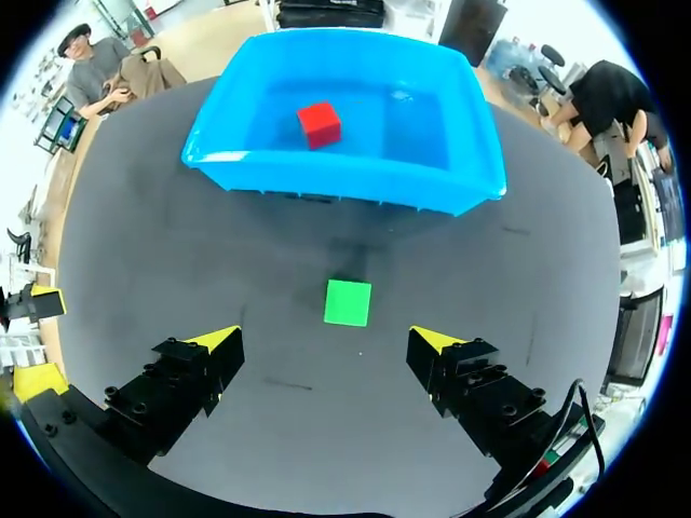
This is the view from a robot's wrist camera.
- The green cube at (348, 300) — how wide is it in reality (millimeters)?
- about 31 millimeters
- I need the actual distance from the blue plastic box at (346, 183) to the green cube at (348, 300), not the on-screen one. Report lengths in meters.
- about 0.081 meters
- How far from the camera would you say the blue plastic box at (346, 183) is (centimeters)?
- about 15.6 centimeters
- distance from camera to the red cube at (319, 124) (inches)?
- about 6.6 inches
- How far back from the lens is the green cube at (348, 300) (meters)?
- about 0.151 meters
